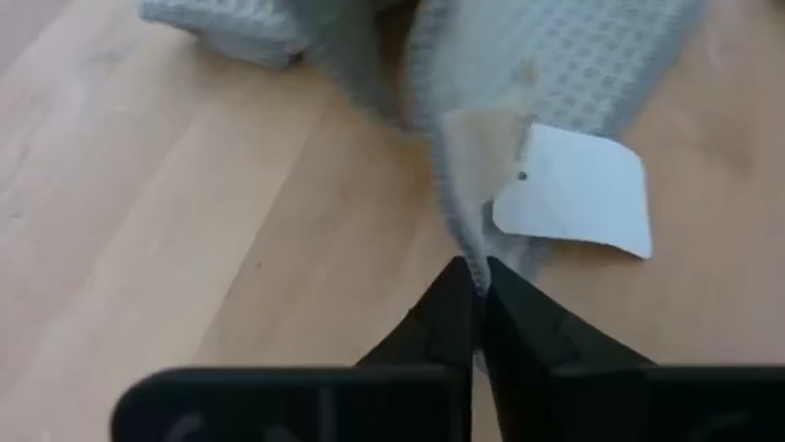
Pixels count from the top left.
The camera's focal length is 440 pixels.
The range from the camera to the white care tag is 12.8 centimetres.
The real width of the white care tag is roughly 3.9 centimetres.
